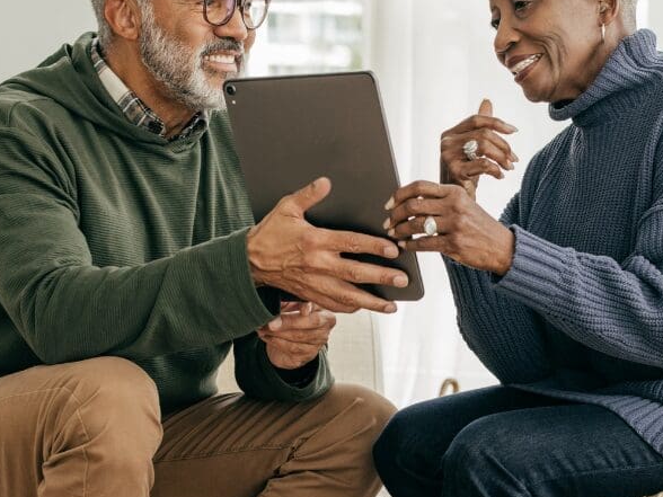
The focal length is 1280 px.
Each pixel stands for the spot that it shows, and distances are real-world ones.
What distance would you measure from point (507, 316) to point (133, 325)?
1.80 ft

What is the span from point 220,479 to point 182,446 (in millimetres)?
67

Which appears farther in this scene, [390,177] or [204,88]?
[204,88]

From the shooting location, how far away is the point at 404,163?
3246mm

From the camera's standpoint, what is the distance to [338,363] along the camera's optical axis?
2.09m

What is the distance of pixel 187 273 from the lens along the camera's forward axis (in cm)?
147

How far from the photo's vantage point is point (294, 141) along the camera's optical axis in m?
1.50

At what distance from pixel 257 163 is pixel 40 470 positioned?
1.44 feet

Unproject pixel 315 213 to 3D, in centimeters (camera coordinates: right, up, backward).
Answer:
(-2, 4, -150)

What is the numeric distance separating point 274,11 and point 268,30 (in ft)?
0.25

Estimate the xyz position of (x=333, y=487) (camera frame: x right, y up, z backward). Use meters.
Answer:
(0.00, -0.32, -1.71)

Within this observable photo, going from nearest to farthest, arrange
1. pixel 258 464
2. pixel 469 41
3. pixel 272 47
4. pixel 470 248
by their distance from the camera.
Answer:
pixel 470 248
pixel 258 464
pixel 469 41
pixel 272 47

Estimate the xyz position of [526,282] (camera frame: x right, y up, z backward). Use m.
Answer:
(0.22, -0.04, -1.44)

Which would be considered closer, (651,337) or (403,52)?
(651,337)

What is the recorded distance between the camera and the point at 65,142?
5.53ft

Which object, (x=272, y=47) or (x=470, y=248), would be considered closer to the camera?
(x=470, y=248)

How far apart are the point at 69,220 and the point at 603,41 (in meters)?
0.74

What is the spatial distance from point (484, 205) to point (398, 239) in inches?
70.7

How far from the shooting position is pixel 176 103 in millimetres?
1863

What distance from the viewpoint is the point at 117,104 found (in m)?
1.80

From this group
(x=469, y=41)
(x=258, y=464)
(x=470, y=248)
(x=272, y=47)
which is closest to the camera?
(x=470, y=248)

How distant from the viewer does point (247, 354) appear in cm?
183

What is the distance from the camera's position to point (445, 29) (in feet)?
10.6
